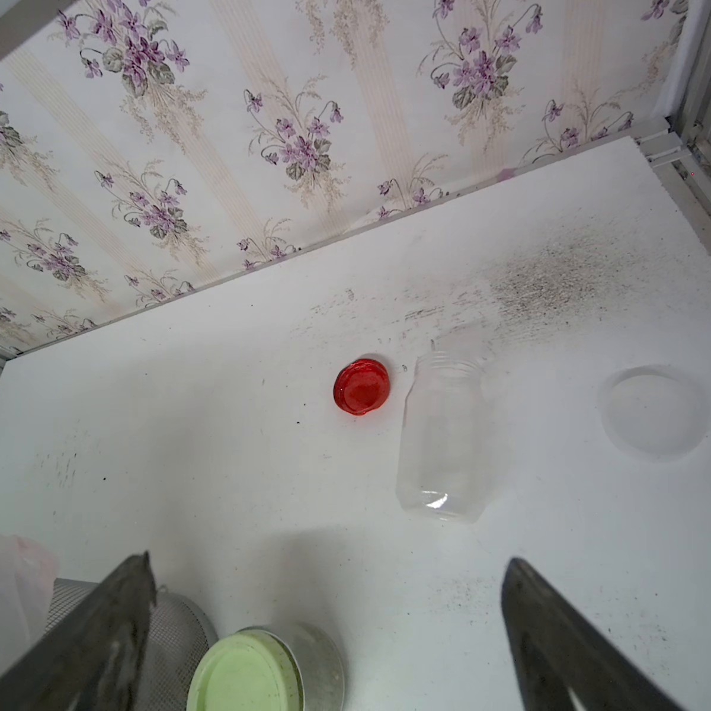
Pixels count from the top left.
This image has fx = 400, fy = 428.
Prompt: What's the hand-relative offset to the pale green lid @ 244,677?
(1) left: 5.5 centimetres / down: 22.2 centimetres / forward: 9.0 centimetres (2) left: 5.5 centimetres / up: 22.2 centimetres / forward: 9.0 centimetres (3) right: 5.5 centimetres / down: 22.2 centimetres / forward: 9.0 centimetres (4) right: 5.5 centimetres / up: 22.2 centimetres / forward: 9.0 centimetres
Response: 1

Prompt: For the jar @ 442,463, what's the left/right correction for the gripper?
(1) right: 11.2 centimetres (2) left: 11.2 centimetres
Response: 1

Prompt: side-to-side offset of the red lid @ 363,378 from fingertips
(1) right: 4.3 centimetres (2) left: 4.3 centimetres
Response: 1

Prompt: If we only count the gripper's forward direction, how far is the jar @ 442,463 from the fingertips?
(1) 47.3 centimetres (2) 23.4 centimetres
Response: 2

Prompt: I need the approach-axis distance from the fingertips to the red lid @ 363,378.
(1) 65.0 centimetres (2) 33.0 centimetres
Response: 2

